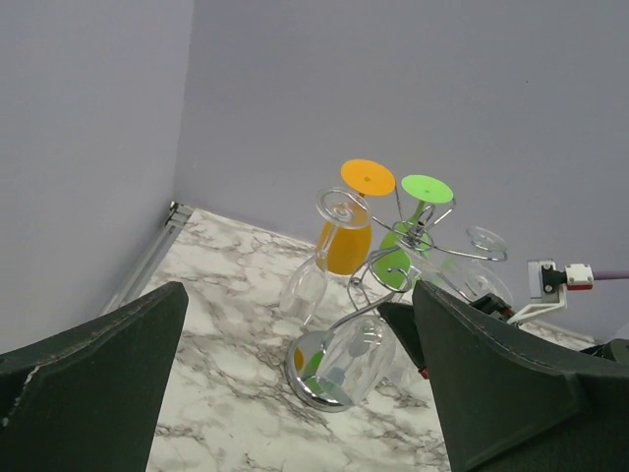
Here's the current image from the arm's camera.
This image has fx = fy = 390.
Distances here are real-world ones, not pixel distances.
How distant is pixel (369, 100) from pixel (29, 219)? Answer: 554 mm
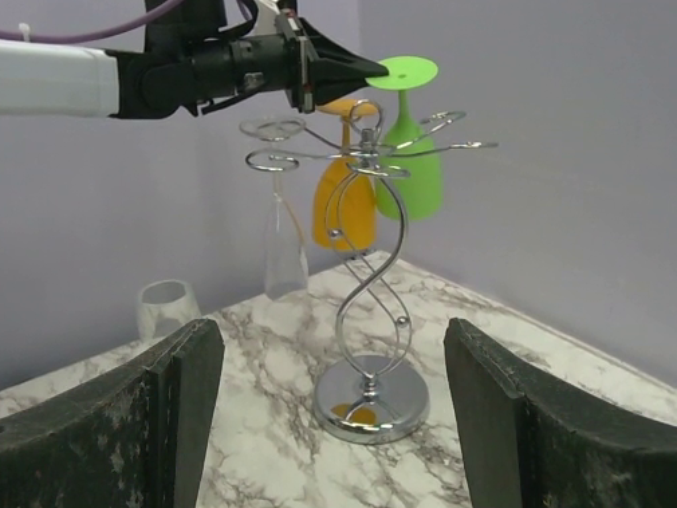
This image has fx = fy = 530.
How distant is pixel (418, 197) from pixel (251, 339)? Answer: 364 mm
